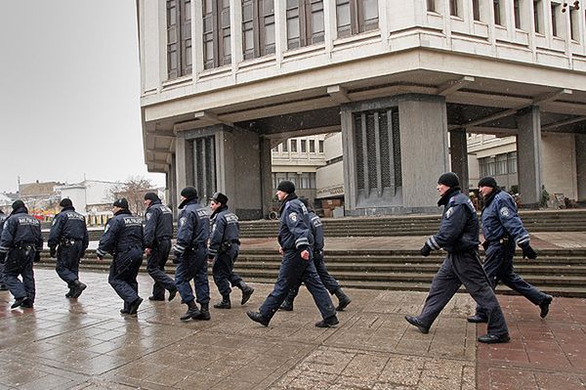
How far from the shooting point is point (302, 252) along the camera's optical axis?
219 inches

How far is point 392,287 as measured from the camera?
28.0 ft

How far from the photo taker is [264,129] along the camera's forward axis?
2992 centimetres

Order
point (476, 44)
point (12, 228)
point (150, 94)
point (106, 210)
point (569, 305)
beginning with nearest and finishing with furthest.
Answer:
point (569, 305), point (12, 228), point (476, 44), point (150, 94), point (106, 210)

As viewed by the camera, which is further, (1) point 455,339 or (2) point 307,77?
(2) point 307,77

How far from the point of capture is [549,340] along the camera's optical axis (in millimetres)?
5004

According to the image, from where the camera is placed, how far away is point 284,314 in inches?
265

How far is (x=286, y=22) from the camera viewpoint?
938 inches

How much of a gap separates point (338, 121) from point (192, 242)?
2342cm

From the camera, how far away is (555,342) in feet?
16.2

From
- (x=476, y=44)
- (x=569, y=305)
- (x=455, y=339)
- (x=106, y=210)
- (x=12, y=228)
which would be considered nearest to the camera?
(x=455, y=339)

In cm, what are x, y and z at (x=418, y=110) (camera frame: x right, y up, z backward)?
(612, 409, -2206)

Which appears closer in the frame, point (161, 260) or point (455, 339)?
point (455, 339)

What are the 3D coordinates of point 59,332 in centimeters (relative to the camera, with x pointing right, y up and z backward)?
(-314, -185, -607)

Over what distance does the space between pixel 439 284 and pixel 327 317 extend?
1449mm

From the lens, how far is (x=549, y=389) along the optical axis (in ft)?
12.2

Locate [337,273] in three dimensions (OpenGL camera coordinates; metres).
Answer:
(0.95, -1.68, -9.73)

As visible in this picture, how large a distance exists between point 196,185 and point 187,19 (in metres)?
10.1

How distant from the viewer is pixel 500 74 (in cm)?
2156

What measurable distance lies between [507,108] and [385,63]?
10.7 m

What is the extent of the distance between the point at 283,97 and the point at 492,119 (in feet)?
45.8

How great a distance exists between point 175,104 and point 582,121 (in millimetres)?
28260

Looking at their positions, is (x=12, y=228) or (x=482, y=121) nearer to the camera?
(x=12, y=228)
